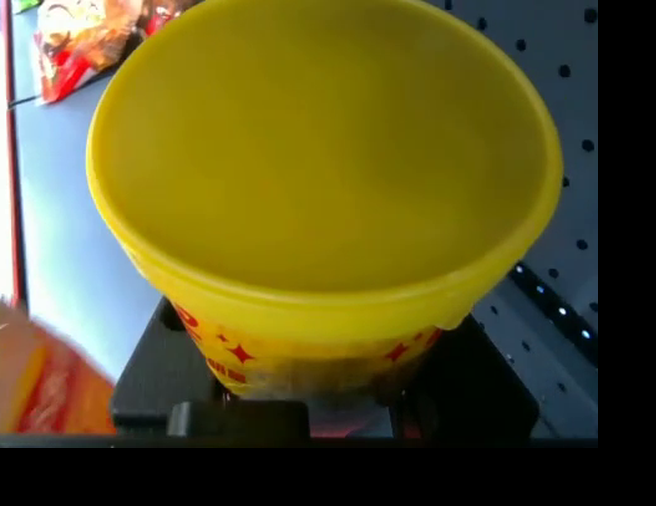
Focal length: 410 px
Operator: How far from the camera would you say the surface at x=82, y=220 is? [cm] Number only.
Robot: 35.6
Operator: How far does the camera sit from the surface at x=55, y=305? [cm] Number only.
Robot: 30.5
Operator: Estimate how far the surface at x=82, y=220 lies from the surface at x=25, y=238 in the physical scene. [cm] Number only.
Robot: 5.1
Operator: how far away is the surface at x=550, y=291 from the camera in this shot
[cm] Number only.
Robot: 24.6
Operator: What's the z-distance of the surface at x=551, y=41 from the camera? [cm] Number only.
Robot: 18.9
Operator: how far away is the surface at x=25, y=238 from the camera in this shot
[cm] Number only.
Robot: 34.3
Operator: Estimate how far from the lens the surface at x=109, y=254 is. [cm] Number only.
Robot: 33.4
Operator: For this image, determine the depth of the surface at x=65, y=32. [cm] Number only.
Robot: 43.8
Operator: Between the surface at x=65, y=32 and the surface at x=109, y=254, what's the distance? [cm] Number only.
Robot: 28.4
